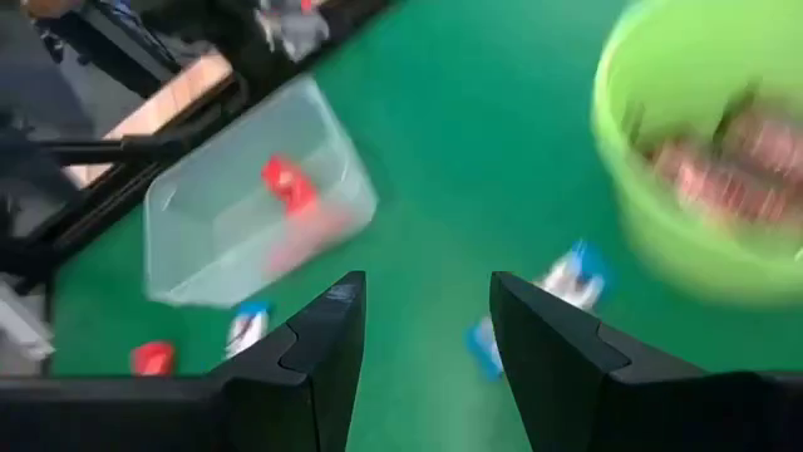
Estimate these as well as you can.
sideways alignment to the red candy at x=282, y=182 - Left 11.2 cm.
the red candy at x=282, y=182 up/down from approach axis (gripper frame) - Down 3.4 cm.
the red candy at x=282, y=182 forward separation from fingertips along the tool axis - 24.6 cm.
